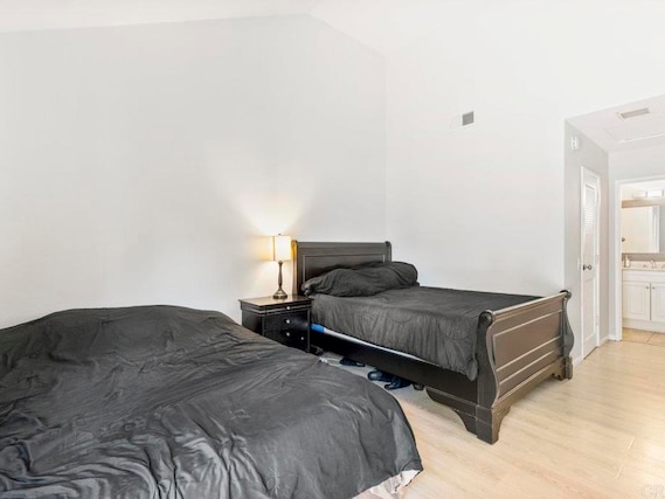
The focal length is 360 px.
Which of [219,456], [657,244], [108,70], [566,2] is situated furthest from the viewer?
[657,244]

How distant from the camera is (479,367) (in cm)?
235

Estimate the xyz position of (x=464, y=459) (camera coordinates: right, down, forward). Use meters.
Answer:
(0.77, 1.23, 2.12)

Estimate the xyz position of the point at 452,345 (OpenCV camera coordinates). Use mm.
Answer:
(821, 656, 2485)

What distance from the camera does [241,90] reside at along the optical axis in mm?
3476

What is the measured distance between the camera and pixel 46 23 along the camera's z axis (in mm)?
2396

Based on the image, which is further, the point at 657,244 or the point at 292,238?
the point at 657,244

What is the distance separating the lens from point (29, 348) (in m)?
2.00

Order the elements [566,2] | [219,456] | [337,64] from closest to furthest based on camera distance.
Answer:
[219,456] < [566,2] < [337,64]

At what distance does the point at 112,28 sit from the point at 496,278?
415 centimetres

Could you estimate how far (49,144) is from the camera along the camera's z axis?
2.44m

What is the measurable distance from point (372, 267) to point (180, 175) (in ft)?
7.70

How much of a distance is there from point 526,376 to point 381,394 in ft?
5.43

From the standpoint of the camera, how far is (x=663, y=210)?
5.26 metres

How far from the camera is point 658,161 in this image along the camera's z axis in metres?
4.30

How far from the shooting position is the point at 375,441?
4.88 feet

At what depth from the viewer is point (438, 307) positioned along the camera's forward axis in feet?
9.60

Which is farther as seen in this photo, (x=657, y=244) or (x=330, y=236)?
(x=657, y=244)

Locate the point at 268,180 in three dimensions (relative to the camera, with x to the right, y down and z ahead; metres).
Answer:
(-0.66, -0.71, 3.70)

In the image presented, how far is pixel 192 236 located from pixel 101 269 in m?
0.74

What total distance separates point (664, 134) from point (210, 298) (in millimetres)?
4964

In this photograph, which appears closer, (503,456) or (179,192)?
(503,456)

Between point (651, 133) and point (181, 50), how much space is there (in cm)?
474
